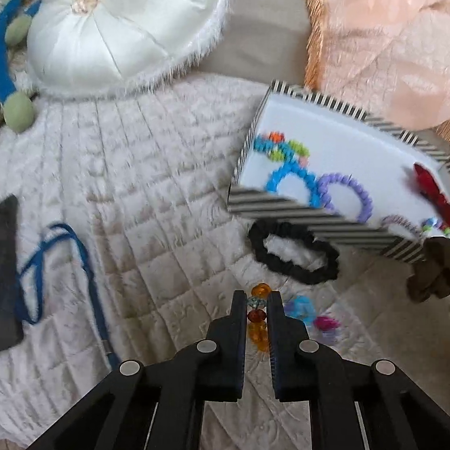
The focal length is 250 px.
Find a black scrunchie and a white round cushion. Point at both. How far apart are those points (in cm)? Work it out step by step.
Black scrunchie: pixel (263, 228), depth ≈ 19.7 cm
White round cushion: pixel (111, 49), depth ≈ 22.4 cm
Gap in the image plane ≈ 32.7 cm
Depth gap = 22.4 − 19.7 = 2.7 cm
Distance = √(gap in the image plane² + depth gap²) = √(32.7² + 2.7²) = 32.8 cm
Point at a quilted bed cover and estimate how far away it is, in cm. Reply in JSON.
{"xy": [137, 172], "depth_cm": 22.0}
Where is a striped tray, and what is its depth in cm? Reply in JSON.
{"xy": [248, 201], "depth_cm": 19.4}
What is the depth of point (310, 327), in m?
0.168
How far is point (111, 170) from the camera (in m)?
0.214
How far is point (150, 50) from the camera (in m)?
0.248
